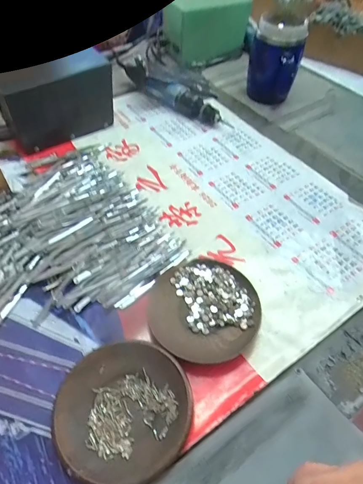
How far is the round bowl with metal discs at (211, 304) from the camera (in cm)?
34.9
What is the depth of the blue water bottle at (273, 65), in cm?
57.5
